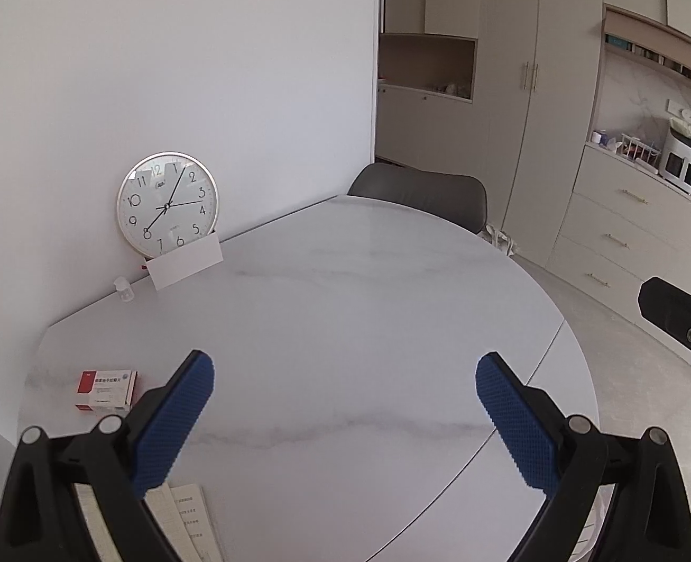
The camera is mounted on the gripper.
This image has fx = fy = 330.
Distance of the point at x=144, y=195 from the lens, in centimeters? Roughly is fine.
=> About 64 cm.
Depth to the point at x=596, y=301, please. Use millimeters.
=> Estimated at 1716 mm.
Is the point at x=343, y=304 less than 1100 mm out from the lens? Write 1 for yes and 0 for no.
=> 1
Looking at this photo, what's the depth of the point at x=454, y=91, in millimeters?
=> Roughly 1975 mm from the viewpoint.
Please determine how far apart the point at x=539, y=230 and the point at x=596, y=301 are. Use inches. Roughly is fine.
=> ~25 in
